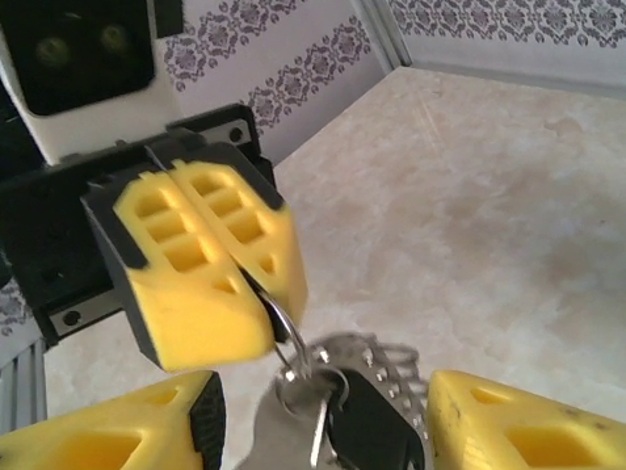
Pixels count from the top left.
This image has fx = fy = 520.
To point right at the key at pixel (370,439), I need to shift 1 cm to the right and 4 cm down.
